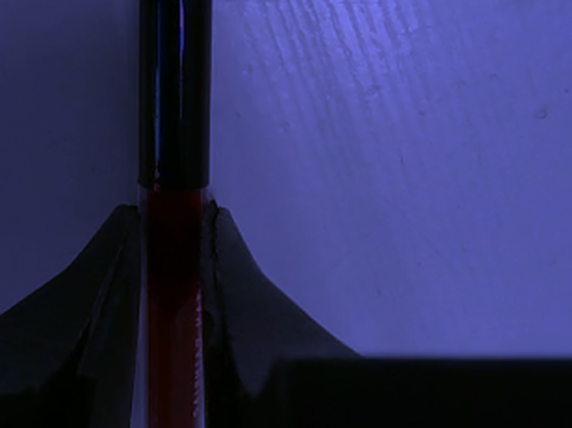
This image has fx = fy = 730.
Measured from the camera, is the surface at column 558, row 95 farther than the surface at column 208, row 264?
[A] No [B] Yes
B
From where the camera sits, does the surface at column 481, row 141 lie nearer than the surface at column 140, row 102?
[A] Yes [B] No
B
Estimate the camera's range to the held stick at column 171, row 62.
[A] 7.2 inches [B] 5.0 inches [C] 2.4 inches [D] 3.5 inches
B
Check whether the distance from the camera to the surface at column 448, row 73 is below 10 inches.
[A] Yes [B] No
A
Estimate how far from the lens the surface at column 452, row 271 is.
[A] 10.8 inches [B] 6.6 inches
B
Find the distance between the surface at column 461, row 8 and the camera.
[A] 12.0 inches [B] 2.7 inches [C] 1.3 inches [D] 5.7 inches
D
